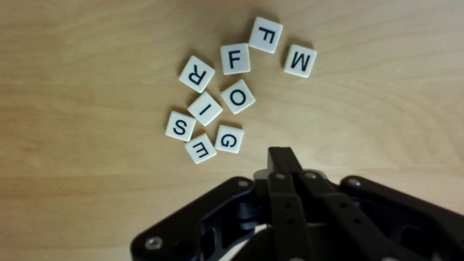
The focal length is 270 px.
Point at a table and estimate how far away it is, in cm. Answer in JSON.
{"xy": [73, 206], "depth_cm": 21.4}
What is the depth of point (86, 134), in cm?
19.4
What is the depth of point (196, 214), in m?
0.10
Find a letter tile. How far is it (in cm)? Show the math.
Position in the image: (238, 97)
Edges: (230, 85), (245, 108)
Size in the image = √((245 - 230)² + (108 - 85)²) = 27 px
Physical size ≈ 1.9 cm
Depth = focal length · physical size / size in the image = 270 · 1.9 / 27 = 19.0 cm
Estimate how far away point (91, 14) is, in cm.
16.8
